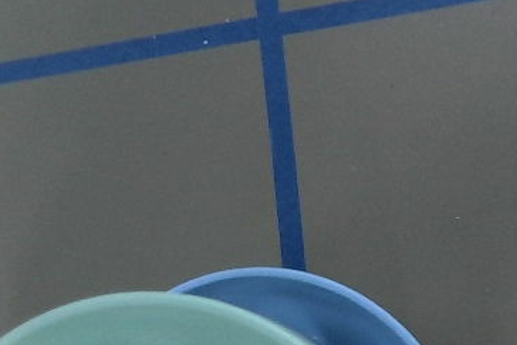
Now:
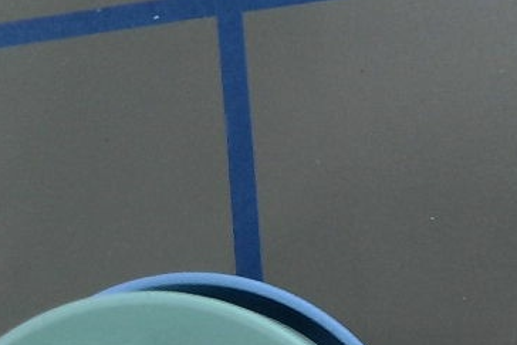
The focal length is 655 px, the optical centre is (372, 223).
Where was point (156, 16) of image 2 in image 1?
[206, 41]
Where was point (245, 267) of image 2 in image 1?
[290, 262]
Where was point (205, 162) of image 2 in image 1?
[252, 172]
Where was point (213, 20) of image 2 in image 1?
[257, 43]
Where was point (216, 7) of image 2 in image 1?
[259, 32]
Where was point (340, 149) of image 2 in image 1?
[373, 158]
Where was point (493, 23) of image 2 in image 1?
[511, 39]
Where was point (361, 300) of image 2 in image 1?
[395, 293]
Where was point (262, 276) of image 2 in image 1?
[305, 268]
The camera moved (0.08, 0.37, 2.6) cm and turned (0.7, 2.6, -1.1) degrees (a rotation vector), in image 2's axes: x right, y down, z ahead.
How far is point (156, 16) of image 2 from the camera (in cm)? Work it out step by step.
Match in image 1: (206, 41)
Lens distortion: small
With the camera's turn undone = (206, 41) rotated by (-0.7, -2.6, 1.1) degrees = (178, 44)
Parallax in y = 44 - 16 = 28 px
Pixels from centre = 44 - 223 = -179 px
Depth = (focal length * move down - pixels from centre * move ahead) / parallax = (655 * 0.37 - (-179) * 2.6) / 28 = (242.35 - (-465.4)) / 28 = 707.75 / 28 = 25.3 cm
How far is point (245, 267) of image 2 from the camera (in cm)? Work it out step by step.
Match in image 1: (290, 262)
Lens distortion: small
With the camera's turn undone = (290, 262) rotated by (-0.7, -2.6, 1.1) degrees = (259, 268)
Parallax in x = 259 - 245 = 14 px
Pixels from centre = 259 - 372 = -113 px
Depth = (focal length * move right - pixels from centre * move ahead) / parallax = (655 * 0.08 - (-113) * 2.6) / 14 = (52.4 - (-293.8)) / 14 = 346.2 / 14 = 24.7 cm
